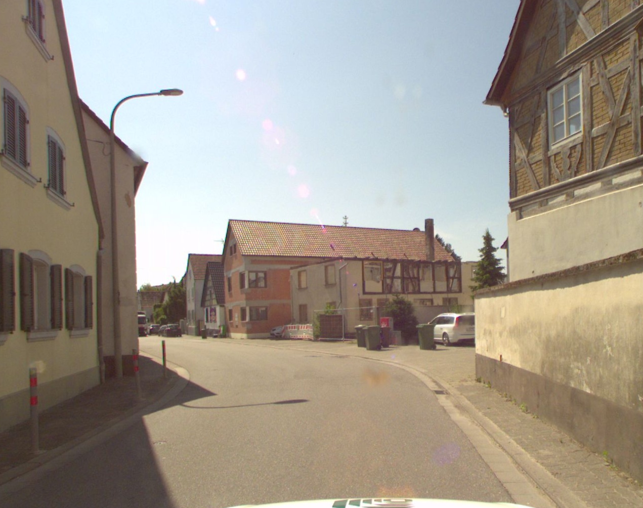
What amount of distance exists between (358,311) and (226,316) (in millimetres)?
20318

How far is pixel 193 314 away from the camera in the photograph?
6158cm

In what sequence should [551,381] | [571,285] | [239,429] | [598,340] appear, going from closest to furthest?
[598,340], [571,285], [551,381], [239,429]

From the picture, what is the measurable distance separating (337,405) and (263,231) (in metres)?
38.2

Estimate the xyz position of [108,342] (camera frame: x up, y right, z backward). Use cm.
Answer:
(-244, -574, -1381)

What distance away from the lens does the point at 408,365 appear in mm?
14638

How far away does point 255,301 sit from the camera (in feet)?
138

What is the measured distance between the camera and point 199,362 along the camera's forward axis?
18.1 metres

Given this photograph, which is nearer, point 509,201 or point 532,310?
point 532,310

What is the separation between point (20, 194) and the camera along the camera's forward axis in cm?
855

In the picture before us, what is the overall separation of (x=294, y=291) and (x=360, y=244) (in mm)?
12014

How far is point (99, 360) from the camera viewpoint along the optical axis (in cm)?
1258

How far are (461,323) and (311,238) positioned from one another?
2698 cm

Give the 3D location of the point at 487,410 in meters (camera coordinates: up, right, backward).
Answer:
(-2.37, 2.58, -7.14)

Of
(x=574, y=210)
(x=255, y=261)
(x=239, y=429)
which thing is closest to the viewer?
(x=239, y=429)

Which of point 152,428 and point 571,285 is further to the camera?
point 152,428

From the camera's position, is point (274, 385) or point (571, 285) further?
point (274, 385)

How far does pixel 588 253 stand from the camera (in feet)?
28.5

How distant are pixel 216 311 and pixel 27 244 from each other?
43.6 metres

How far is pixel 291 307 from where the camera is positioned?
43.1m

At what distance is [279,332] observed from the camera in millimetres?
39055

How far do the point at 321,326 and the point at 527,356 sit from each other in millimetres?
24522

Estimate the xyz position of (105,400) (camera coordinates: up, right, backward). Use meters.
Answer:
(-2.82, -4.10, -9.61)
